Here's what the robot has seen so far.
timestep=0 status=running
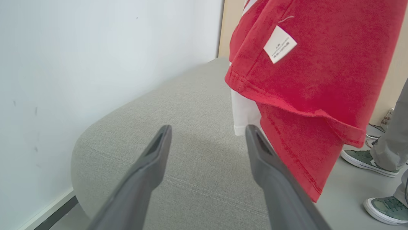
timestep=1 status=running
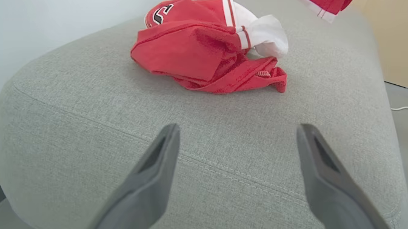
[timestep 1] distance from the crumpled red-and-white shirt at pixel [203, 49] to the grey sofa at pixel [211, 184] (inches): 6.0
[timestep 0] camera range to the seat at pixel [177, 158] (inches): 14.0
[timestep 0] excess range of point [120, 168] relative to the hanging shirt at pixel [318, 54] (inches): 6.9
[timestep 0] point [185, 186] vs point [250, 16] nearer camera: point [250, 16]
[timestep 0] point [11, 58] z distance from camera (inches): 14.0
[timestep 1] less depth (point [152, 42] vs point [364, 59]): point [152, 42]
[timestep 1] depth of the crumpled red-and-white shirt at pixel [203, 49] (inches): 13.5
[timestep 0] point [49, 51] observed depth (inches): 16.5
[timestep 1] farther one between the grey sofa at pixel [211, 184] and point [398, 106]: point [398, 106]
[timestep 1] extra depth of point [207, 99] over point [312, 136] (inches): 10.1
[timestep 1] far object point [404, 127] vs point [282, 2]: point [404, 127]
